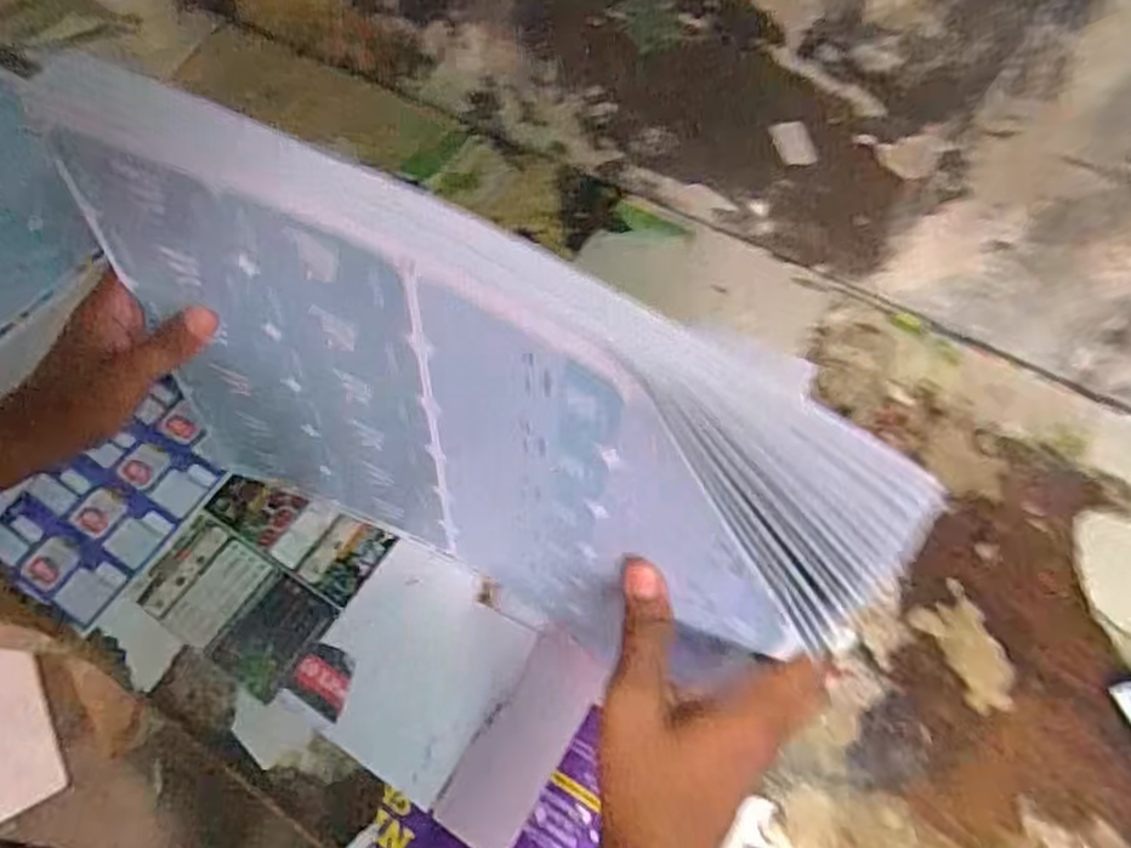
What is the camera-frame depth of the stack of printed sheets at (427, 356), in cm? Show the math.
Opposite edges: (27, 111), (924, 533)
Physical size across the line of sight ≈ 53.1 cm
Size in pixels = √((924 - 27)² + (533 - 111)²) = 991 px
Focal length ≈ 830 px
Distance = focal length × physical size / size in pixels = 830 × 53.1 / 991 = 44.5 cm
